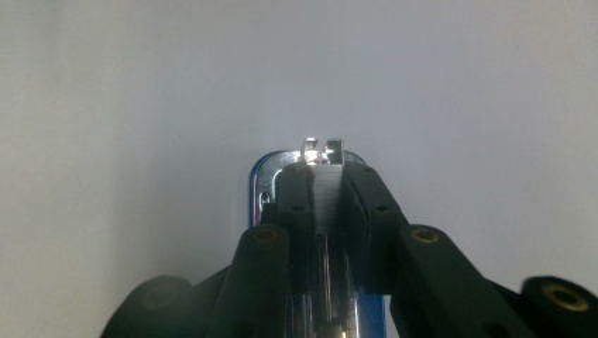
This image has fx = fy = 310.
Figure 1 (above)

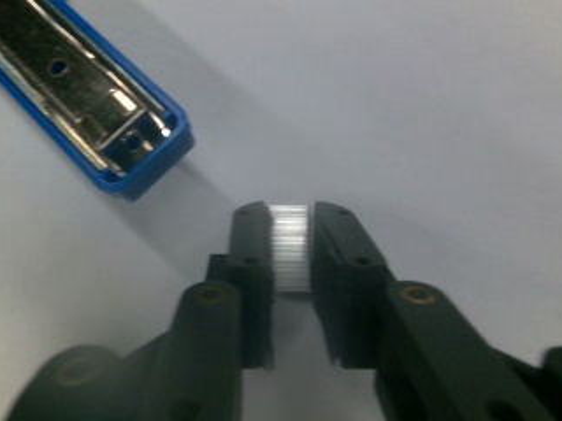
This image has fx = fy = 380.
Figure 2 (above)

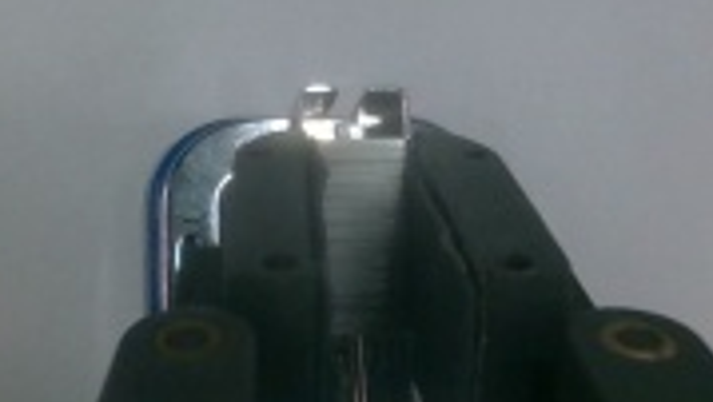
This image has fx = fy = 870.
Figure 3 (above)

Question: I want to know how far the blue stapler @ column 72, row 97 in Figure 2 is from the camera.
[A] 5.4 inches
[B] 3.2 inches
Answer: [B]

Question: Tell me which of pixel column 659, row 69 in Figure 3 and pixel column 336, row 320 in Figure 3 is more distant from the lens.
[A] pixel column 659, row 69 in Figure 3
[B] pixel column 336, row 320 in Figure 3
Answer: [A]

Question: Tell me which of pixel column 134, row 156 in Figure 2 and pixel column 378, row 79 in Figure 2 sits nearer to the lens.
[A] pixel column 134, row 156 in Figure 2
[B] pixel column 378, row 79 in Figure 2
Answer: [A]

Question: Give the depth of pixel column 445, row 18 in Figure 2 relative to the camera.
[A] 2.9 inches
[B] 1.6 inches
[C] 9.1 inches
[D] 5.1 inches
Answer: [D]

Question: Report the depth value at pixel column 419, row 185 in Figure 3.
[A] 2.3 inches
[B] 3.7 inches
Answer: [B]

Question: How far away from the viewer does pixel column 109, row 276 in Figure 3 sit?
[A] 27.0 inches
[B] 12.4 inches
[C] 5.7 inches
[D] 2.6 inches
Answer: [C]

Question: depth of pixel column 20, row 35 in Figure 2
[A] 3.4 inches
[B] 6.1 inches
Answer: [A]

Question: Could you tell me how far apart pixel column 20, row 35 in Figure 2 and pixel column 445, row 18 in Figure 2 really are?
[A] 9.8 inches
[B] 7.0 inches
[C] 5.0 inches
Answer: [C]

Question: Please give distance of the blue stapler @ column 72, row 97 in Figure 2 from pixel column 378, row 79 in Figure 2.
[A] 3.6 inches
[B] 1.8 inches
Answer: [A]

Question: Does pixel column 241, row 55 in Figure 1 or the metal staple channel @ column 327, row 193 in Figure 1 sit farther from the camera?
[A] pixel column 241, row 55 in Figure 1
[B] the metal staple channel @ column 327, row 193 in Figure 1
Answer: [A]

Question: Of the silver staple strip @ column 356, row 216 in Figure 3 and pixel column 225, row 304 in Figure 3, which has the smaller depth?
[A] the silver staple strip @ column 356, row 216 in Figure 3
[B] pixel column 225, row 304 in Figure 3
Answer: [B]

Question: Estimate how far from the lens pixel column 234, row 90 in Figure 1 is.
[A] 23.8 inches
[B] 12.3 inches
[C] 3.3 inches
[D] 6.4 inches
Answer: [D]

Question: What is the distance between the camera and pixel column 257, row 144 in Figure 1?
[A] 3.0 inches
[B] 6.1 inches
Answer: [B]

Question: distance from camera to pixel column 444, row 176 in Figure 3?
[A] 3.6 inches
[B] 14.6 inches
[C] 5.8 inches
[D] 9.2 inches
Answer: [A]

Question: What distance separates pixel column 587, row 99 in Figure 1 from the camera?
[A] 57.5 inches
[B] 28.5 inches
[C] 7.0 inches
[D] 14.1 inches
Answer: [C]

